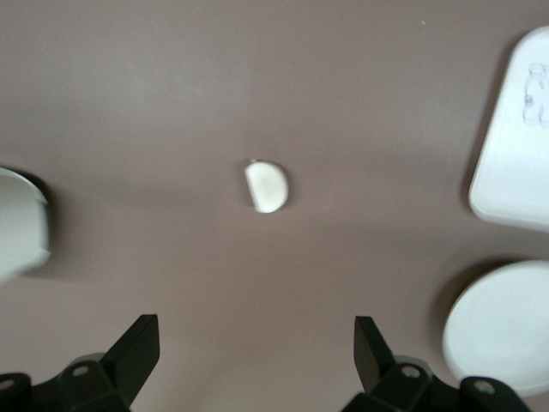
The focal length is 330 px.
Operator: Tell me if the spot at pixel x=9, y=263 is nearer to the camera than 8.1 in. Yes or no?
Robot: No.
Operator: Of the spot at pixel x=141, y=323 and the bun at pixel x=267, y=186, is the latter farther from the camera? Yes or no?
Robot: Yes.
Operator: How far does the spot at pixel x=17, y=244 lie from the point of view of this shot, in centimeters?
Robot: 40.8 cm, roughly.
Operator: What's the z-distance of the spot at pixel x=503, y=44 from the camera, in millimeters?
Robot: 384 mm, roughly.
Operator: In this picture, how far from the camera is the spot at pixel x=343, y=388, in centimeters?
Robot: Depth: 51.6 cm.
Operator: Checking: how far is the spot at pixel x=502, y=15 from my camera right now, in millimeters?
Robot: That's 377 mm.
